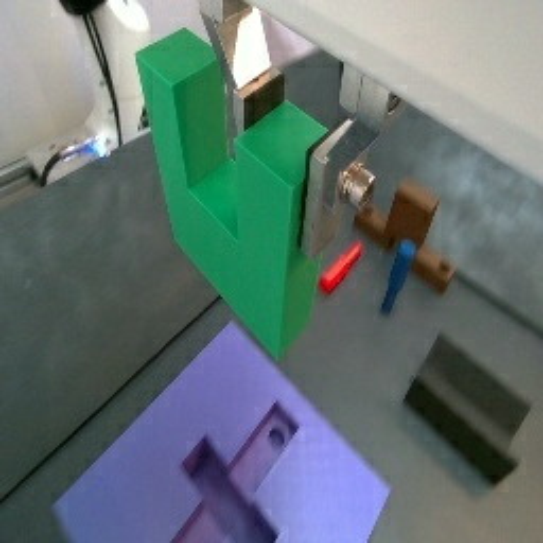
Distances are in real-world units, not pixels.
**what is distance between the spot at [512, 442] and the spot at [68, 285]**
56.6 centimetres

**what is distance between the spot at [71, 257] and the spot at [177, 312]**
14.4 centimetres

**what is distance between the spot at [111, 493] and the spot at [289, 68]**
56.4 centimetres

